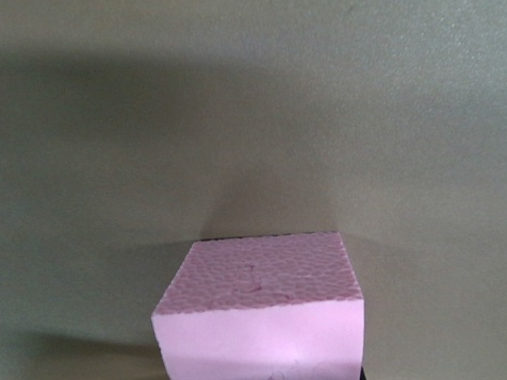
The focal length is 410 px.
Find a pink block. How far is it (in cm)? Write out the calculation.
Position in the image: (258, 318)
Edge pixels: (165, 363), (363, 346)
Span in the image = √((363 - 165)² + (363 - 346)²) = 199 px
Physical span ≈ 5.8 cm
Distance from the camera = focal length × physical span / span in the image = 410 × 5.8 / 199 = 11.9 cm
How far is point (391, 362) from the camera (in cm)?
19.5
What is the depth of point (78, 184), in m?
0.161
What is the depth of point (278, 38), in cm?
14.1
